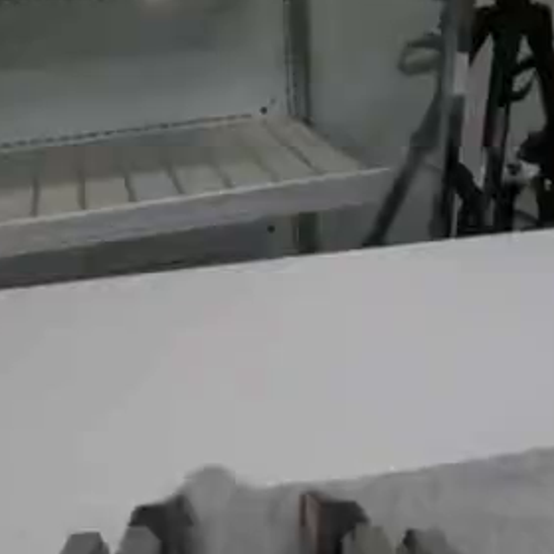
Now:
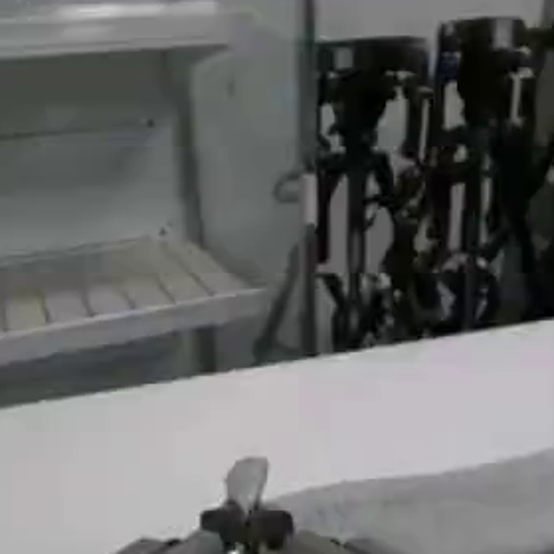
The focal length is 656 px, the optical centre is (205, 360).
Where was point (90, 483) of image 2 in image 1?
[176, 376]
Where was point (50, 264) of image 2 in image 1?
[136, 141]
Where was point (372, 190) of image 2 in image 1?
[525, 55]
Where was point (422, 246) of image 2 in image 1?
out of view
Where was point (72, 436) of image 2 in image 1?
[155, 316]
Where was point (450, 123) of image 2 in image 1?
out of view
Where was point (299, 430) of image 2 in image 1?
[461, 323]
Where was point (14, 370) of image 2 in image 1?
[95, 262]
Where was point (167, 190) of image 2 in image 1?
[271, 59]
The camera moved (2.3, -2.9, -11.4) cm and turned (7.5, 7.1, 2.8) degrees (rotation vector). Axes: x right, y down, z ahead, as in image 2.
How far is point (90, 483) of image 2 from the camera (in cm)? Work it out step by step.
In image 1: (176, 376)
Lens distortion: small
With the camera's turn undone = (176, 376) rotated by (-7.5, -7.1, -2.8) degrees = (96, 467)
Shift in y = 467 - 483 = -16 px
Pixels from centre = 467 - 360 = 107 px
Depth = (focal length × move down - pixels from centre × move ahead) / shift = (656 × (-2.9) - 107 × (-11.4)) / (-16) = (-1902.4 - (-1219.8)) / (-16) = -682.6 / (-16) = 42.7 cm
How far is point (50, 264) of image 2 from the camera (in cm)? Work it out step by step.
In image 1: (136, 141)
Lens distortion: small
With the camera's turn undone = (136, 141) rotated by (-7.5, -7.1, -2.8) degrees = (48, 235)
Shift in y = 235 - 264 = -29 px
Pixels from centre = 235 - 360 = -125 px
Depth = (focal length × move down - pixels from centre × move ahead) / shift = (656 × (-2.9) - (-125) × (-11.4)) / (-29) = (-1902.4 - 1425) / (-29) = -3327.4 / (-29) = 114.7 cm
